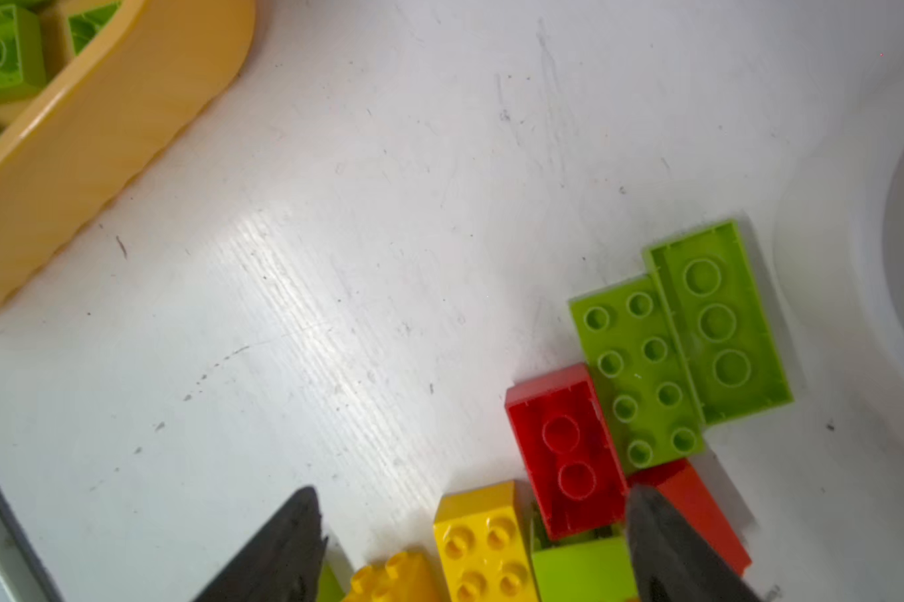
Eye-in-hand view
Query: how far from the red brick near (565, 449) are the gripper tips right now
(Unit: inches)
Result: 2.9 inches.
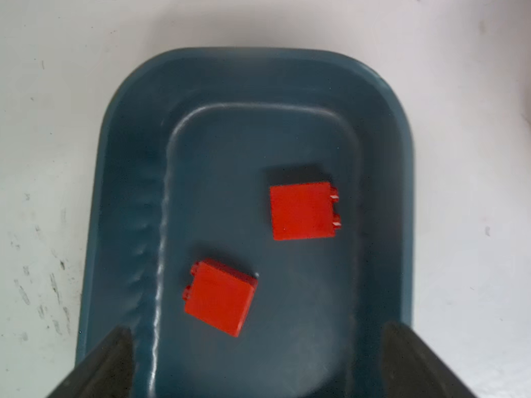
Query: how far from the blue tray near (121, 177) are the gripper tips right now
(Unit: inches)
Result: 5.4 inches.
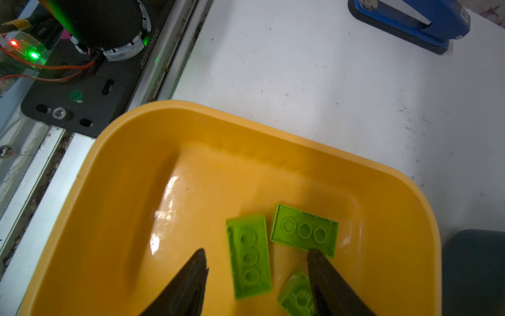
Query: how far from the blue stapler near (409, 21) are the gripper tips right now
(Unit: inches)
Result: 13.2 inches.
